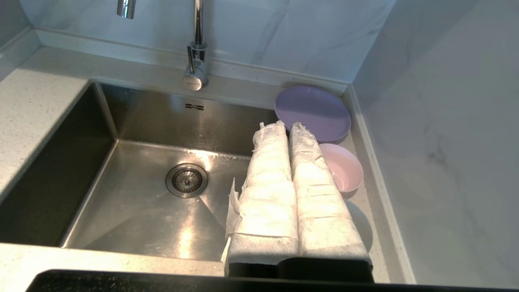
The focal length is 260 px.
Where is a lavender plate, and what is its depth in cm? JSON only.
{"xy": [312, 111], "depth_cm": 72.7}
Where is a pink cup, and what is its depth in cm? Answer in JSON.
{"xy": [344, 168], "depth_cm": 60.6}
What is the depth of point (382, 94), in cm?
62.8
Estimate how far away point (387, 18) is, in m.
0.645
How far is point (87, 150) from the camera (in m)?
0.679
